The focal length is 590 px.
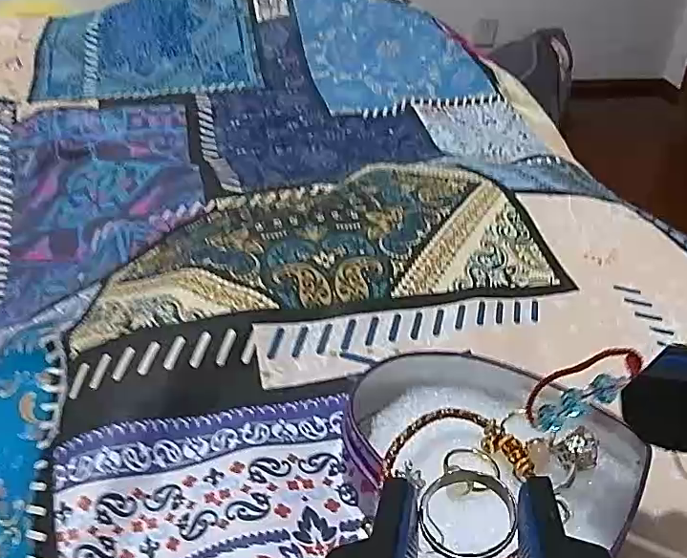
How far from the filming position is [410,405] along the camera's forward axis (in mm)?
183

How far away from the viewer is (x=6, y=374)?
0.239 m

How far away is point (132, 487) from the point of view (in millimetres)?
182

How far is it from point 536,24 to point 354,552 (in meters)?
1.823

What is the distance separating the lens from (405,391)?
186 mm

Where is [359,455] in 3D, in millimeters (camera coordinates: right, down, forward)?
(4, 52, 170)

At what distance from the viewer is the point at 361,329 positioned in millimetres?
239

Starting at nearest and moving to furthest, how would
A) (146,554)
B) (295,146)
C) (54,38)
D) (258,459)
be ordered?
(146,554) < (258,459) < (295,146) < (54,38)

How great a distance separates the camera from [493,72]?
632 millimetres

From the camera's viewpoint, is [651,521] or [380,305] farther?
[380,305]

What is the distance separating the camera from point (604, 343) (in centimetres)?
24.6

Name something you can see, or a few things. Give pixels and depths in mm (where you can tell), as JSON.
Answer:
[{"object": "red cord bracelet", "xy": [589, 377]}, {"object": "gold-and-red cord bracelet", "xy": [452, 420]}, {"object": "silver ring", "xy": [471, 520]}, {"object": "heart-shaped tin", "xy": [622, 486], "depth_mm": 157}]

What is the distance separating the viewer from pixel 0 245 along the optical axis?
16.70 inches

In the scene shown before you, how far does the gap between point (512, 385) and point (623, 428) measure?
0.133ft

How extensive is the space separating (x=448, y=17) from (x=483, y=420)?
61.43 inches

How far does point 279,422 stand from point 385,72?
19.37 inches

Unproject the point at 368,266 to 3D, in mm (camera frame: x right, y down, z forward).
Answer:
(11, -6, 259)

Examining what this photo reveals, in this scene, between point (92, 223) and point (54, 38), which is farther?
point (54, 38)
